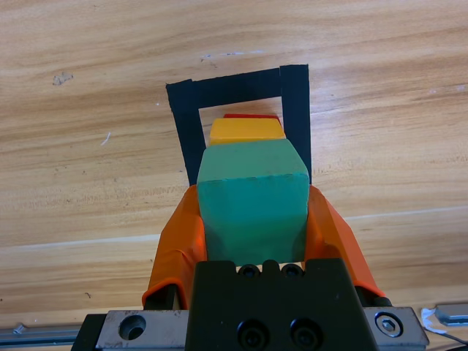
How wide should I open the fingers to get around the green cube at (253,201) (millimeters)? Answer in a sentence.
Side to side, the width of the green cube at (253,201) is about 41 millimeters.
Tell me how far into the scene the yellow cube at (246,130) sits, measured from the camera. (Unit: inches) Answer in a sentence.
Seen from the camera, the yellow cube at (246,130) lies at a depth of 6.2 inches.
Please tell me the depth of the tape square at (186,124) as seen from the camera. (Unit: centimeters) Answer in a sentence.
From the lens, the tape square at (186,124) is about 22.2 centimeters away.
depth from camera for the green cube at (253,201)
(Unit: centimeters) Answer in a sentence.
From where the picture was taken, the green cube at (253,201) is about 11.0 centimeters away.
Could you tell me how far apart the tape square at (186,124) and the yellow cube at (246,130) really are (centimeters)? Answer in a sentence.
From the tape square at (186,124) to the yellow cube at (246,130) it is 7.9 centimeters.
